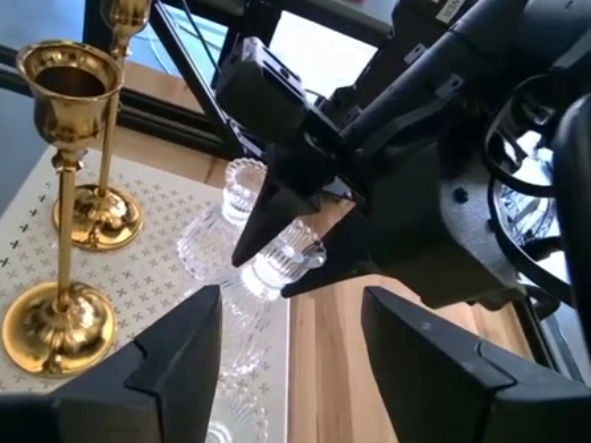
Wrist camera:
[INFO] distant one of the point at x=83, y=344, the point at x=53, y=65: The point at x=83, y=344.
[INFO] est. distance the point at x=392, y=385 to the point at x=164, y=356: 4.9 cm.
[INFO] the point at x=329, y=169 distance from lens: 19.7 cm.
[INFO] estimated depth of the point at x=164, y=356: 6.5 cm.
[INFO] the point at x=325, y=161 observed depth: 19.4 cm.
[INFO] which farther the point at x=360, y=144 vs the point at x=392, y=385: The point at x=360, y=144.
